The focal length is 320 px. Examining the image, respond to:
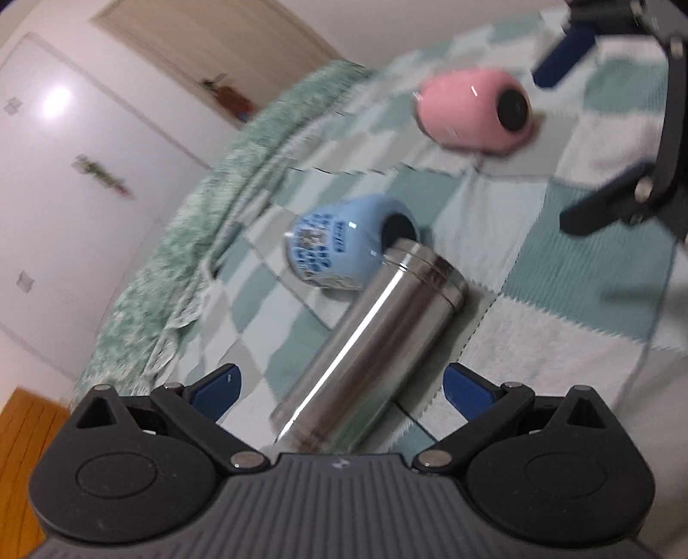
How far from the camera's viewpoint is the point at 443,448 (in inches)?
2.50

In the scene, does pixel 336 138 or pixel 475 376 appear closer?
pixel 475 376

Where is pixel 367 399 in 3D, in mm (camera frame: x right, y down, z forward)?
(14, 68, 184)

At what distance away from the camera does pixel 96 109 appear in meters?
1.277

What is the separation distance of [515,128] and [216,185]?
74.1 centimetres

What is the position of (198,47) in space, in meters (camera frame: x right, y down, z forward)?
(-0.915, -1.511, 1.455)

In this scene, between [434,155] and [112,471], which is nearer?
[112,471]

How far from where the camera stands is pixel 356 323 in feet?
0.629

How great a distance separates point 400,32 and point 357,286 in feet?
6.360

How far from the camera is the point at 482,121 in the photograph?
23.3 centimetres

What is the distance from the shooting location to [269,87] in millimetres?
1751

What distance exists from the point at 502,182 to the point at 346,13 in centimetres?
205.0

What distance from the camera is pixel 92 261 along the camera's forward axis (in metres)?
1.516

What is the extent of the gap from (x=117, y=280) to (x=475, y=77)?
2.056 metres

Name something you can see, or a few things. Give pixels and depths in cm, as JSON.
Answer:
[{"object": "blue cup", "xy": [340, 245], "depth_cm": 24.5}]

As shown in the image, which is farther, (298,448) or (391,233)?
(391,233)

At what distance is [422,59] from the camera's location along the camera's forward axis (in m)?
0.541

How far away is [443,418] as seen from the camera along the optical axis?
16.8 centimetres
